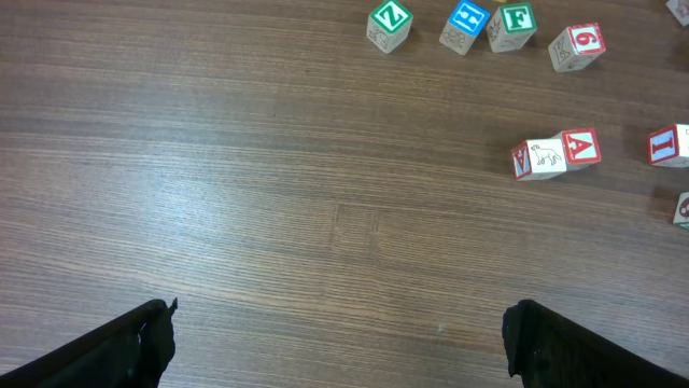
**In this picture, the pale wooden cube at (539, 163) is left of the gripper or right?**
right

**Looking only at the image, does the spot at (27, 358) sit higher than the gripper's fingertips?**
nope

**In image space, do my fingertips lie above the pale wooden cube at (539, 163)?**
nope

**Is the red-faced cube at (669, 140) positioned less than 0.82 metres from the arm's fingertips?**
yep

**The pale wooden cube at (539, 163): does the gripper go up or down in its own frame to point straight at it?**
down

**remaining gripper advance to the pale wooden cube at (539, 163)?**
~0.201 metres

